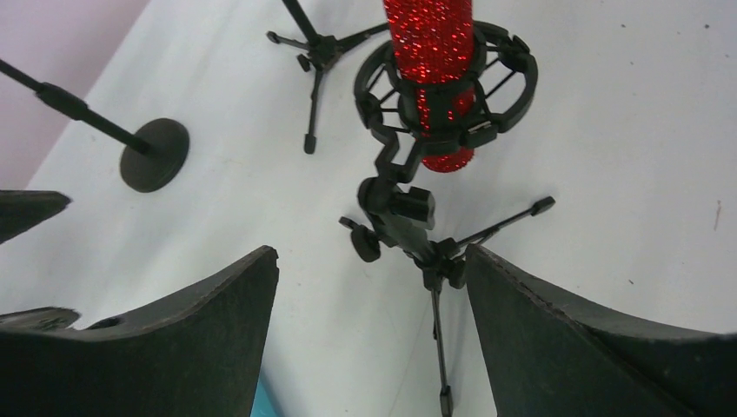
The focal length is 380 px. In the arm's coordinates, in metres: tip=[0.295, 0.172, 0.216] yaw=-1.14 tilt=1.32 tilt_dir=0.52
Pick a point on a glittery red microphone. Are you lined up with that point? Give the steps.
Glittery red microphone: at (431, 23)
Where the gripper would land if it went straight down: (448, 318)
Offset right in the picture ≈ 0.035 m (measured parallel to the ground, though from here the point appears left of the landing spot)
Offset up in the picture ≈ 0.091 m
Picture right, in the arm's axes = (cos(yaw), sin(yaw)) = (cos(-1.14), sin(-1.14)) = (0.418, -0.909)
Picture up, in the arm's axes = (-sin(yaw), cos(yaw)) = (0.909, 0.418)
Move = offset right · picture right + offset up · picture up = 0.035 · (0.418, -0.909) + 0.091 · (0.909, 0.418) = (0.097, 0.006) m
New position = tip + move = (0.295, 0.172) + (0.097, 0.006) = (0.392, 0.178) m
Distance to move = √(0.097² + 0.006²) = 0.097 m
Lined up (within 0.02 m)? 0.097 ≥ 0.02, so no
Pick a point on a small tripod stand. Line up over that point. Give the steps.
Small tripod stand: at (326, 48)
Where the gripper would land if it went straight down: (448, 318)
Offset right in the picture ≈ -0.109 m
Offset up in the picture ≈ 0.304 m
Picture right, in the arm's axes = (cos(yaw), sin(yaw)) = (cos(-1.14), sin(-1.14)) = (0.418, -0.909)
Picture up, in the arm's axes = (-sin(yaw), cos(yaw)) = (0.909, 0.418)
Move = offset right · picture right + offset up · picture up = -0.109 · (0.418, -0.909) + 0.304 · (0.909, 0.418) = (0.231, 0.226) m
New position = tip + move = (0.295, 0.172) + (0.231, 0.226) = (0.526, 0.398) m
Distance to move = √(0.231² + 0.226²) = 0.323 m
Already lined up (within 0.02 m)? 0.323 ≥ 0.02, so no
